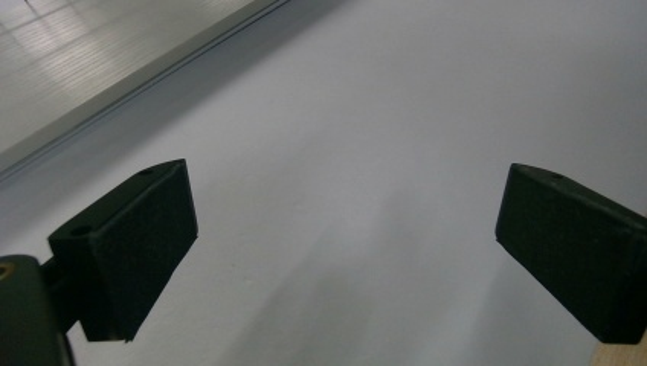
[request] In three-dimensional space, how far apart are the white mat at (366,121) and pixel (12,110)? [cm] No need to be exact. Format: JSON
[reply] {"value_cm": 21}
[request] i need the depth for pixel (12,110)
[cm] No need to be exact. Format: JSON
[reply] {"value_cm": 19}
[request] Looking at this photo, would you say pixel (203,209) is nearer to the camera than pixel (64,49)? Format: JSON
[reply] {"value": true}
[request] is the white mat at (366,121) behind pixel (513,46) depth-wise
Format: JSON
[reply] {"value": false}
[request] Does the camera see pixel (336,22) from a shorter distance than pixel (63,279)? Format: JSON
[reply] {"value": false}
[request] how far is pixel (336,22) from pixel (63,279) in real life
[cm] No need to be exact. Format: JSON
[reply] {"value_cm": 24}
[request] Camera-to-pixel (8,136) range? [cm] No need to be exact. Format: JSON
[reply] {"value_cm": 18}
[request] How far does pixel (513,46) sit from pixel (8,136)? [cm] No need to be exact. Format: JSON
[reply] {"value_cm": 32}
